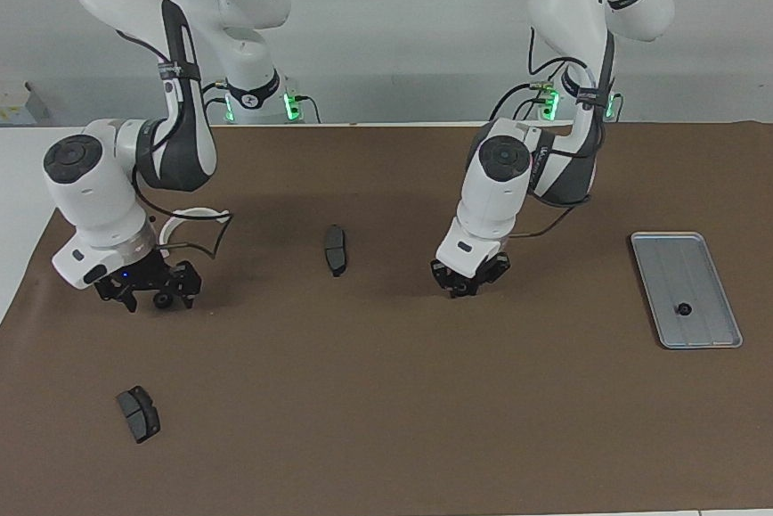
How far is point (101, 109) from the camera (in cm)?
195.7
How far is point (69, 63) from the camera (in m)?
1.800
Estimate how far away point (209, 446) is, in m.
0.829
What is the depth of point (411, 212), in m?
1.101
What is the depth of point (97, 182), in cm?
67.0
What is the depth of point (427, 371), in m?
0.903
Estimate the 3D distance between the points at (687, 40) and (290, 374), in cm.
169.8
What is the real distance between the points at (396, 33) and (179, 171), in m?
1.193
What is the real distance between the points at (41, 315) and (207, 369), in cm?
32.0
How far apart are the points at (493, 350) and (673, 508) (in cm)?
34.2
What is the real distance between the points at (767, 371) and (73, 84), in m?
2.139
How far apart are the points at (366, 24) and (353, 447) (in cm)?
134.4
